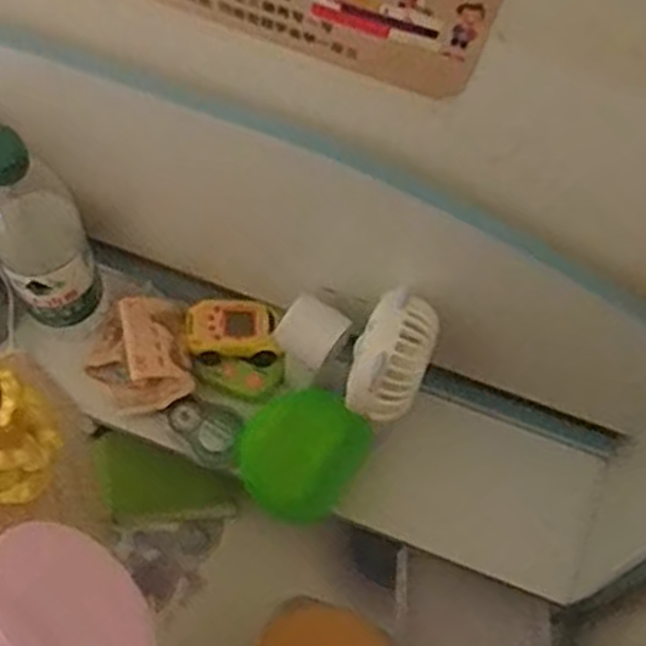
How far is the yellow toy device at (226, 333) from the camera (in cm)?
67.3
